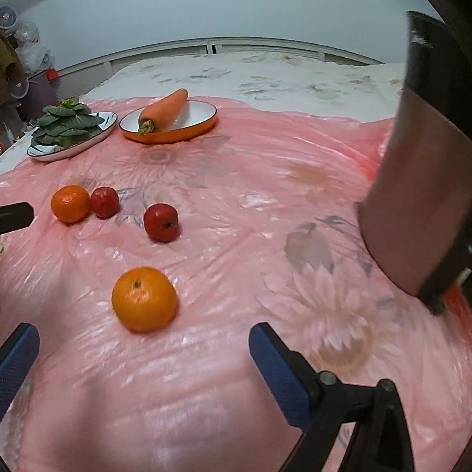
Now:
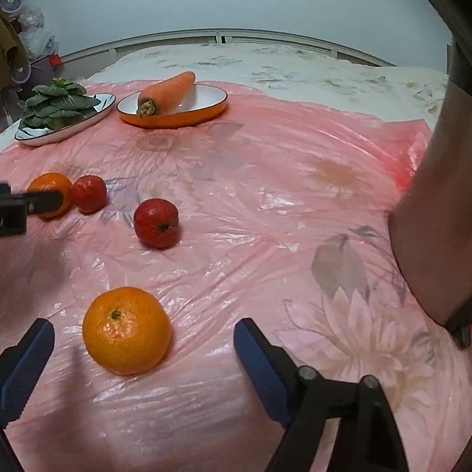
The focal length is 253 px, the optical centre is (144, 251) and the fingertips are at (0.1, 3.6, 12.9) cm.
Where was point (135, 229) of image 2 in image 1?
[144, 228]
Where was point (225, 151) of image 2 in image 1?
[214, 161]
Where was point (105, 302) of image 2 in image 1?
[128, 277]
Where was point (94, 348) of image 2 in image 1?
[122, 309]
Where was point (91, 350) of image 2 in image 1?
[120, 311]
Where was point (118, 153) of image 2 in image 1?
[125, 167]
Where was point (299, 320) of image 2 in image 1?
[272, 287]
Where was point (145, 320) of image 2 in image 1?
[159, 287]
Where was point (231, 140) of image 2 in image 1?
[219, 152]
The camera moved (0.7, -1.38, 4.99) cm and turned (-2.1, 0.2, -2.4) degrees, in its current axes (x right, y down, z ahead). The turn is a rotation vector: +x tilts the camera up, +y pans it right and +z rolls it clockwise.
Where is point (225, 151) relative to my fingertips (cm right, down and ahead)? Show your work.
Match in image 1: (214, 161)
Lens distortion: too large to triangulate
Depth by eye: about 22.9 cm
Right of the camera: about 8.1 cm
Down from the camera: about -10.0 cm
From the fingertips = (right, down, depth) - fingertips = (8.1, -10.0, 22.9) - (0.1, 3.6, 12.9) = (8.0, -13.6, 10.0) cm
Is that point where the fingertips would close? no
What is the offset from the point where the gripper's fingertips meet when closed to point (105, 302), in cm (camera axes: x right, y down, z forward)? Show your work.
Match in image 1: (128, 277)
Lens distortion: small
With the camera's turn undone = (128, 277) rotated by (2.1, -0.2, 2.4) degrees = (126, 267)
Disparity in y = 267 - 302 = -35 px
Pixels from centre = 267 - 251 = 16 px
Depth = (focal length * move down - pixels from centre * move ahead) / disparity = (253 * (-1.38) - 16 * 4.99) / (-35) = (-349.14 - 79.84) / (-35) = -428.98 / (-35) = 12.3 cm
Right of the camera = (x - centre x) * depth / focal length = (105 - 144) * 12.3 / 253 = -1.9 cm
Down from the camera = (y - centre y) * depth / focal length = (302 - 251) * 12.3 / 253 = 2.5 cm
From the fingertips = (right, down, depth) - fingertips = (-1.9, 2.5, 12.3) - (0.1, 3.6, 12.9) = (-2.0, -1.1, -0.6) cm
Is that point where the fingertips would close? maybe
